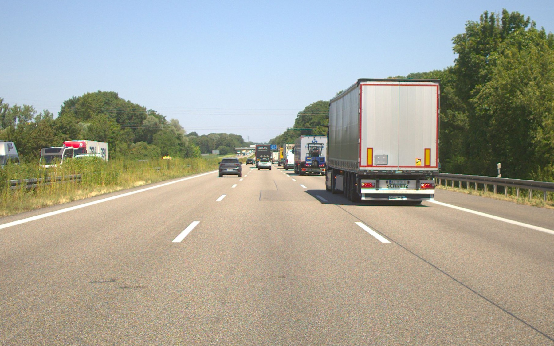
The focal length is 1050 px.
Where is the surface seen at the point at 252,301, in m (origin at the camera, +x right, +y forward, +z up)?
(-0.25, 11.12, -1.34)

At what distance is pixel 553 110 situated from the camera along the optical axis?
48287 millimetres

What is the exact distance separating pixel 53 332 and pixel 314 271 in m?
5.60

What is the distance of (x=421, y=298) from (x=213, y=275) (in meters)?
3.27

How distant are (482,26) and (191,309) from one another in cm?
5610

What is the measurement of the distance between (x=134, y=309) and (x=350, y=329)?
91.4 inches

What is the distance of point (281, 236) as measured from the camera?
20.1 meters

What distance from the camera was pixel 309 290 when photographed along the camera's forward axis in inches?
476

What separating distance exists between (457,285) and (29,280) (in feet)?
17.1

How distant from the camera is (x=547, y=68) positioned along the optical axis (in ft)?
161

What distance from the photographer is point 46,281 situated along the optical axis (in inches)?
499

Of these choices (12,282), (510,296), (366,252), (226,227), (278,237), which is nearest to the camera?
(510,296)

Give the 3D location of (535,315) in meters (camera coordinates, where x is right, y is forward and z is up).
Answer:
(2.52, 10.25, -1.38)

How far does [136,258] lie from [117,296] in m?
4.22

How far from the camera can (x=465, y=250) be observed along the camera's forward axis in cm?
1762

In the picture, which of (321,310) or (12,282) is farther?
(12,282)

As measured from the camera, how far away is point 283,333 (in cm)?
908

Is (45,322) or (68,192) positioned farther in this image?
(68,192)

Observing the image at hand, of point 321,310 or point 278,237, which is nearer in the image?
point 321,310

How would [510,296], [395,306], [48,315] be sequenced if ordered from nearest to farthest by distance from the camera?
[48,315] < [395,306] < [510,296]

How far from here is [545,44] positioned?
5708 cm

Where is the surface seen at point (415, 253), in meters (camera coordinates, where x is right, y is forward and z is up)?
(2.21, 16.78, -1.28)

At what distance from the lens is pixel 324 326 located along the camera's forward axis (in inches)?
374
